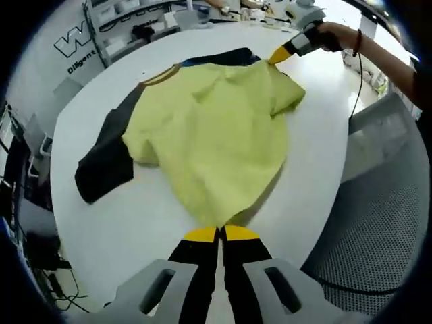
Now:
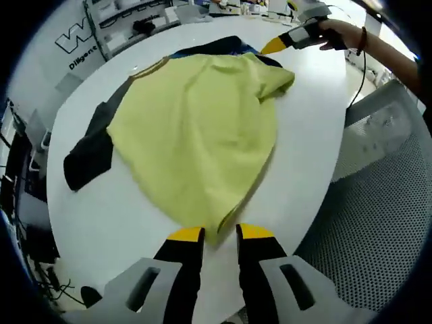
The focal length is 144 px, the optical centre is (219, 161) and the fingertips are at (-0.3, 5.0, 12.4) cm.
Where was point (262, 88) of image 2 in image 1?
[273, 104]
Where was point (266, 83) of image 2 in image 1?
[278, 98]
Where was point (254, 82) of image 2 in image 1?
[266, 95]
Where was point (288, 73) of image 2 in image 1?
[299, 89]
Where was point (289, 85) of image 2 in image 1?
[299, 101]
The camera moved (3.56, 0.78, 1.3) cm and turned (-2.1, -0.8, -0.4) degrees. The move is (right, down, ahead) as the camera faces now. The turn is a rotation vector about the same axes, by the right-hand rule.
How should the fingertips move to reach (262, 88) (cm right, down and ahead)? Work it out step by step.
Match in image 1: (273, 104)
Lens distortion: too large to triangulate
Depth by eye ≈ 21.7 cm
Right of the camera ≈ 7.5 cm
Down from the camera ≈ -12.6 cm
From the fingertips = (right, down, depth) − fingertips = (7.5, -12.6, 21.7) − (-0.3, 5.0, 12.4) = (7.8, -17.6, 9.3) cm
Between the fingers? no
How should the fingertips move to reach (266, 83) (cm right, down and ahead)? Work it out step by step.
Match in image 1: (278, 98)
Lens distortion: too large to triangulate
Depth by eye ≈ 21.9 cm
Right of the camera ≈ 8.5 cm
Down from the camera ≈ -14.1 cm
From the fingertips = (right, down, depth) − fingertips = (8.5, -14.1, 21.9) − (-0.3, 5.0, 12.4) = (8.8, -19.1, 9.5) cm
Between the fingers? no
